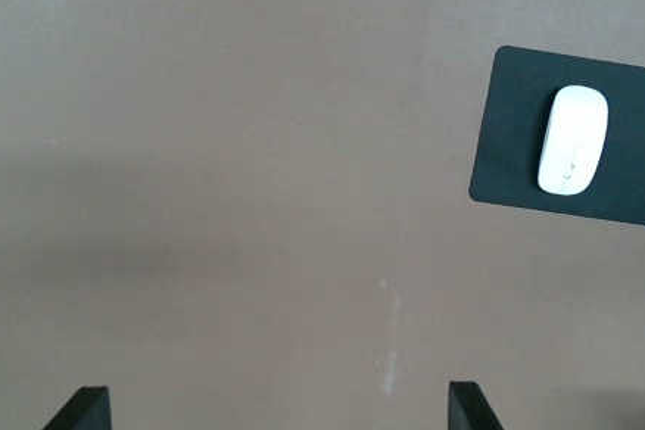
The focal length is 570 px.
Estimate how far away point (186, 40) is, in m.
0.570
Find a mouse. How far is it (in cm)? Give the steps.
Pixel: (576, 127)
Edges: (563, 194), (584, 87)
Span in pixels = √((584 − 563)² + (194 − 87)²) = 109 px
Real span ≈ 10.9 cm
Distance from the camera = focal length × real span / span in pixels = 570 × 10.9 / 109 = 57.0 cm
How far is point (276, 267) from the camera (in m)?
0.615
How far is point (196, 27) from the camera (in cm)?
56.7
